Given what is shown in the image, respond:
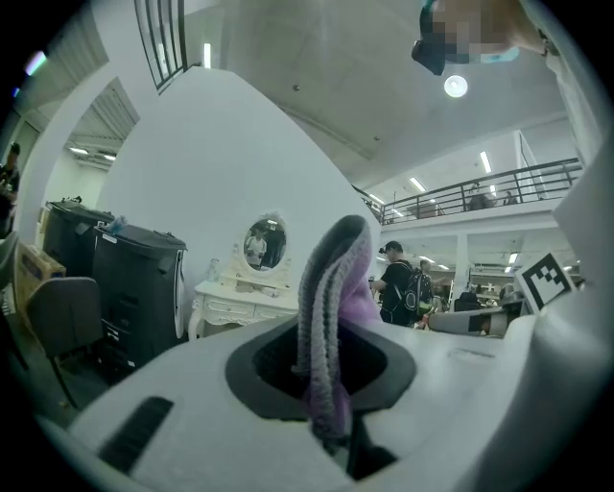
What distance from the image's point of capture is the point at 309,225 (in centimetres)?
177.1

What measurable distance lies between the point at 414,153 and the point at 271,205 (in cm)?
525.2

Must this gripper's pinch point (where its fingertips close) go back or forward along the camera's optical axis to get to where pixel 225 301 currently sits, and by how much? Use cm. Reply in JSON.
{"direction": "forward", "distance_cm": 86.0}

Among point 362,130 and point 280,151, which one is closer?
point 280,151

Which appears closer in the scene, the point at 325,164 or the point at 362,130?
the point at 325,164

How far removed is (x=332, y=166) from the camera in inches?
77.96

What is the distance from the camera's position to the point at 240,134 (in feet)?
4.57

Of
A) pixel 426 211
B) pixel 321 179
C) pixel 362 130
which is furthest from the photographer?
pixel 362 130

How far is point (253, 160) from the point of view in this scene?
1.47 metres

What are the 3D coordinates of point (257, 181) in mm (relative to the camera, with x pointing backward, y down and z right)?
(-1492, -707, -587)

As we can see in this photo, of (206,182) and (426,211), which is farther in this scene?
(426,211)

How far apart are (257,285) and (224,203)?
912mm

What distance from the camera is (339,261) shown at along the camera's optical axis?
8.5 cm

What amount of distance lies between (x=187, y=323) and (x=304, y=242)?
1541 millimetres

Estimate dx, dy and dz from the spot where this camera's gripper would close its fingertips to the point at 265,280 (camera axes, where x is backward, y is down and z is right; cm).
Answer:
(-139.2, 33.2, -49.3)

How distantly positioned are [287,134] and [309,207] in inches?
42.27

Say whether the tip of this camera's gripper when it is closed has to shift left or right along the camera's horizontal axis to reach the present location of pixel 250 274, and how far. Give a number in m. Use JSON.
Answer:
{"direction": "left", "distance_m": 0.630}

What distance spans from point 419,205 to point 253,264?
4688 millimetres

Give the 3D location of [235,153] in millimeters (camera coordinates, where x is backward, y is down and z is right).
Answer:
(-1375, -1030, -844)

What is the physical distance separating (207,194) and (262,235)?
72.5 cm

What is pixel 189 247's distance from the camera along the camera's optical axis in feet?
3.84

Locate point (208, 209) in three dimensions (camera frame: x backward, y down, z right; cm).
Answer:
(-126.3, -34.6, -101.9)

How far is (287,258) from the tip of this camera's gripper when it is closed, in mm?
1532

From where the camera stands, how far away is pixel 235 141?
1.37 metres

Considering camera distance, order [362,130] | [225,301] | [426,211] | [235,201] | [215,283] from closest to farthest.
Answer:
[225,301] → [215,283] → [235,201] → [426,211] → [362,130]

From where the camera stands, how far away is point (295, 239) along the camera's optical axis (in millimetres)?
1683

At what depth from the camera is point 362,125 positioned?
157.71 inches
